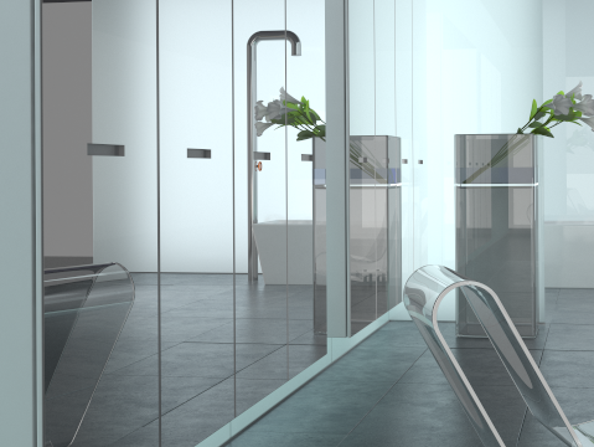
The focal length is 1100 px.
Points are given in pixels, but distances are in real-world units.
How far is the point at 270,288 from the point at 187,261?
92 centimetres

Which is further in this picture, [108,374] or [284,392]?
[284,392]

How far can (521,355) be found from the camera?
3667 millimetres

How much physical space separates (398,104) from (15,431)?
15.9 ft

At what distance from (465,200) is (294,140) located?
3535mm

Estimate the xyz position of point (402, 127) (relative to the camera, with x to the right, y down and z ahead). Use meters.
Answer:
(0.70, -0.64, 7.29)

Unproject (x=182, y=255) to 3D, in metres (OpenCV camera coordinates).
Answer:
(-0.35, 0.10, 3.46)

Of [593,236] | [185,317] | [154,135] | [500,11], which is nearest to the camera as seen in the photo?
[154,135]

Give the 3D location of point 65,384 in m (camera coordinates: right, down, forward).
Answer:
(-0.55, 0.38, 2.73)

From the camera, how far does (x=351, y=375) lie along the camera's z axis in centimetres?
666

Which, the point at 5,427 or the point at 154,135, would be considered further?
the point at 154,135

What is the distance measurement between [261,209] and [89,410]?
153cm

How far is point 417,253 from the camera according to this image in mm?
7906

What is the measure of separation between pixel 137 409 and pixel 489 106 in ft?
19.9

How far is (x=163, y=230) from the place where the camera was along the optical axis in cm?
330

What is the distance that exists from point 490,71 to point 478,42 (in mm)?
252

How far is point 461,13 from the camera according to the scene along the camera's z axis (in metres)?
8.72

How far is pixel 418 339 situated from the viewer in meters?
8.00

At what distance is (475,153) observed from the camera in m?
7.96

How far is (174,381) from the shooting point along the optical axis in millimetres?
3402

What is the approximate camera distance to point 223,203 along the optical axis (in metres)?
3.82

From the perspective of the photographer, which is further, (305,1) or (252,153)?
(305,1)

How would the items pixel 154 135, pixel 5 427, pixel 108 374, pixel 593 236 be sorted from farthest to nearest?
pixel 593 236 > pixel 154 135 > pixel 108 374 > pixel 5 427
